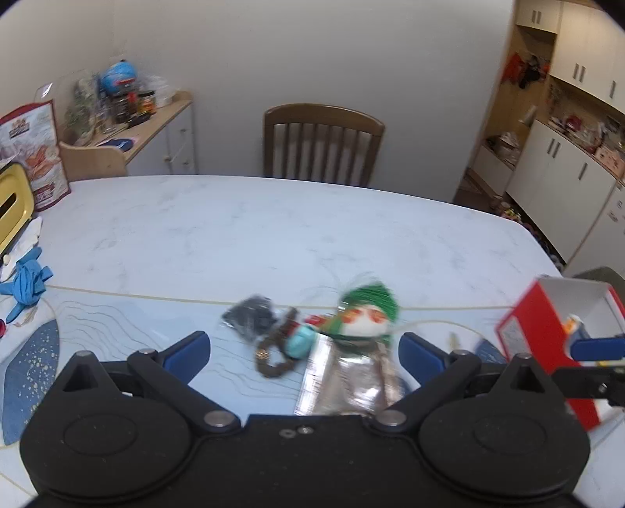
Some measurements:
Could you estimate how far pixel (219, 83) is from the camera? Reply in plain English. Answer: About 92.0 cm.
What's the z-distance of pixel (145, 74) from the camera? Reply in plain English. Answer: About 80.4 cm.
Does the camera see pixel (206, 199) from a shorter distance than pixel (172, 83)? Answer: Yep.
